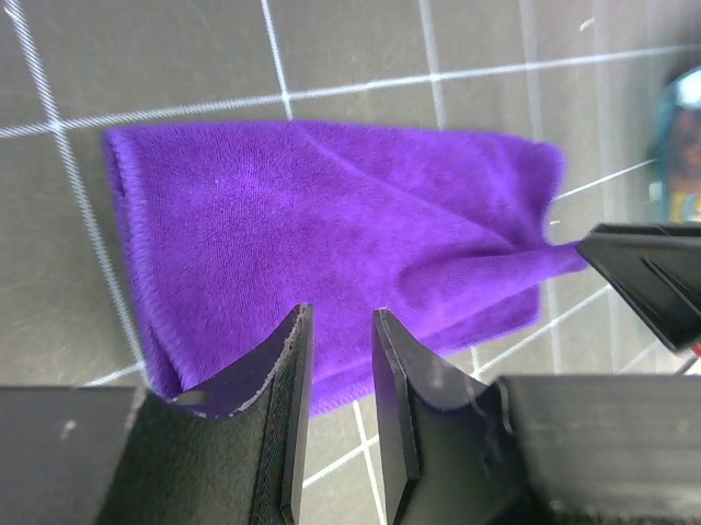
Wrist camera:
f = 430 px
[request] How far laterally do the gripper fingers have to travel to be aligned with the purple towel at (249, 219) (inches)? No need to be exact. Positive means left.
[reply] 2
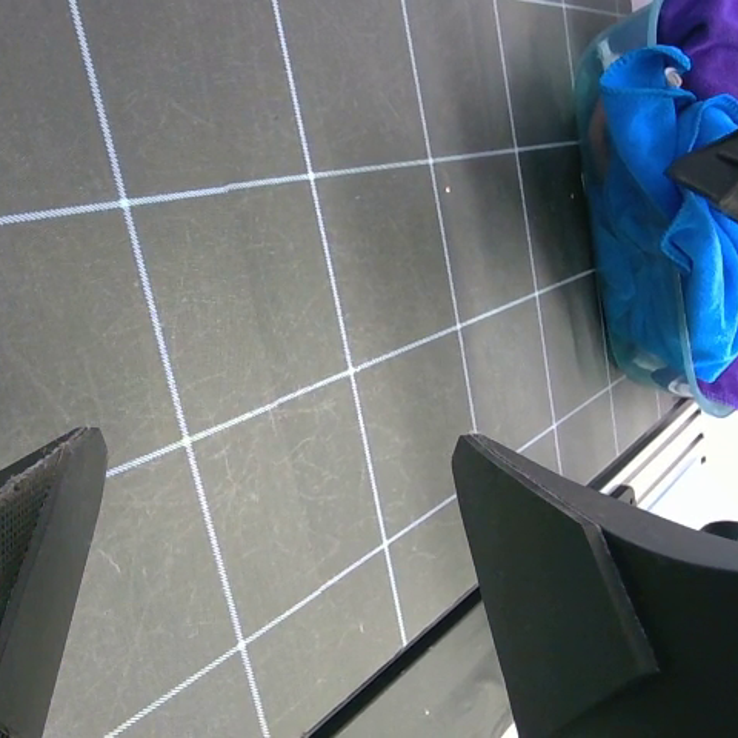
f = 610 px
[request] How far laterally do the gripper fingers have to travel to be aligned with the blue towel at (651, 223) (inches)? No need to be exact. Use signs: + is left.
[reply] -11
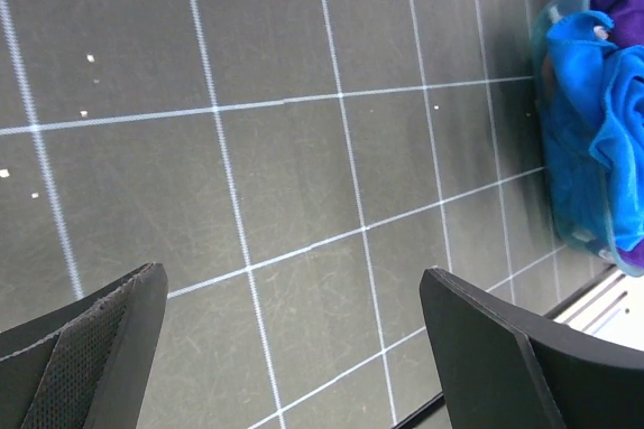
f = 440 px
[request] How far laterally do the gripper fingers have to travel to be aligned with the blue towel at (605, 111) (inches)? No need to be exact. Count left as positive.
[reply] -11
